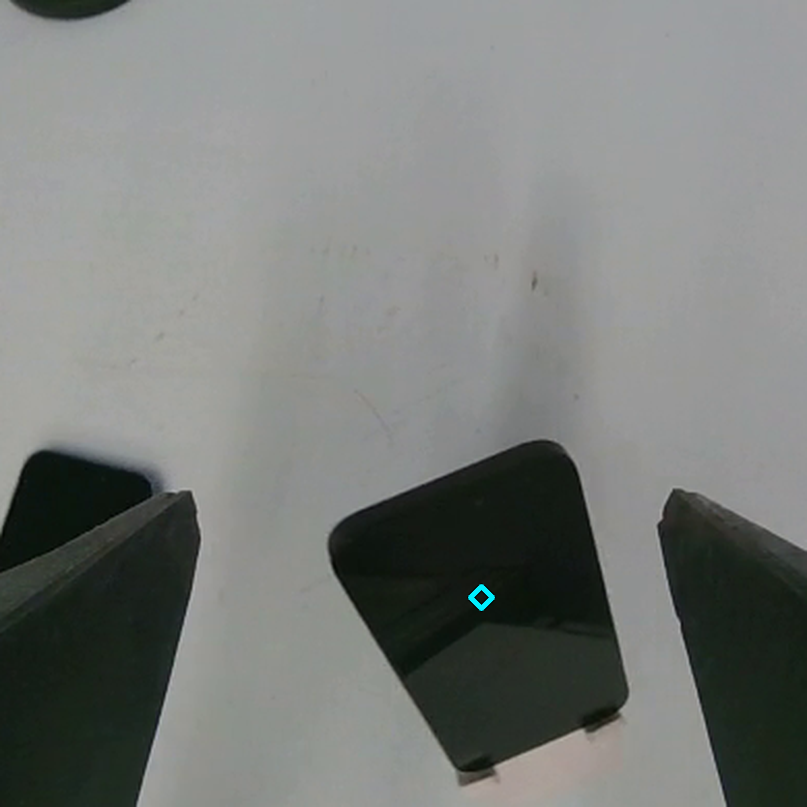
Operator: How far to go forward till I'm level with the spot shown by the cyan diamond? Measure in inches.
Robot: around 1.1 inches
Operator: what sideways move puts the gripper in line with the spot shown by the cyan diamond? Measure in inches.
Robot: right 0.6 inches
